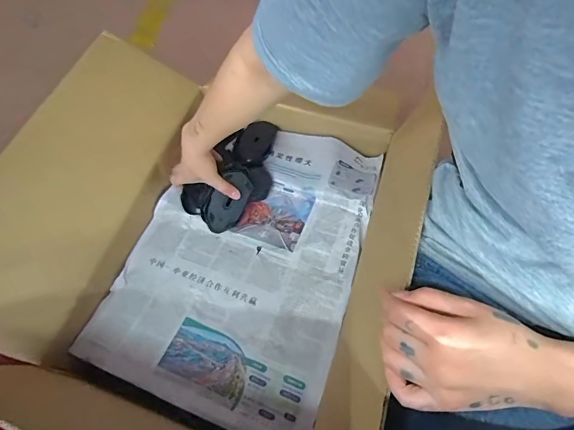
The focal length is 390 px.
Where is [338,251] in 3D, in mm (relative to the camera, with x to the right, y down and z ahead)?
(86, 62, 651)

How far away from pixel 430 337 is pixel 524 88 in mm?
188

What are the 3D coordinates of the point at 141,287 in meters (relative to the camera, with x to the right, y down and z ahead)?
(-0.245, 0.121, 0.650)

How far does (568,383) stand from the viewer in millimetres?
274

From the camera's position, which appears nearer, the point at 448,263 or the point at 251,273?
the point at 448,263

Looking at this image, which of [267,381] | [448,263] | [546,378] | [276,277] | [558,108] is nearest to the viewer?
[558,108]

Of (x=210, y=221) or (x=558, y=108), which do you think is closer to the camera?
(x=558, y=108)

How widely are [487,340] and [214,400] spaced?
41.2 cm

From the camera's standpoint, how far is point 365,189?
2.327 ft

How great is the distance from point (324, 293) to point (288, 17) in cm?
44.2

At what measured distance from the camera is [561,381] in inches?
10.88

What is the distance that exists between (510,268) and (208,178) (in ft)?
1.483

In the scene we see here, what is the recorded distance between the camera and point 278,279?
0.644 metres

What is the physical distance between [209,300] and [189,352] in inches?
3.31

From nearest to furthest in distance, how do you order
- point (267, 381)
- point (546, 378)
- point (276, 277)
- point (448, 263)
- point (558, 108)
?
point (558, 108)
point (546, 378)
point (448, 263)
point (267, 381)
point (276, 277)

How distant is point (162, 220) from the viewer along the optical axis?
0.701 metres

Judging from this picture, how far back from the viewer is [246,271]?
65.7 cm

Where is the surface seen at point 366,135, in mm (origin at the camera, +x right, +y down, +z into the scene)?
(151, -152, 739)

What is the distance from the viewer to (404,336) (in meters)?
0.308

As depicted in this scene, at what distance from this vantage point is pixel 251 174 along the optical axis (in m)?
0.699

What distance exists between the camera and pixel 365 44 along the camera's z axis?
0.801 feet

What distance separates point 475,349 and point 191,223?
1.748 ft

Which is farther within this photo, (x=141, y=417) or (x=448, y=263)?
(x=141, y=417)
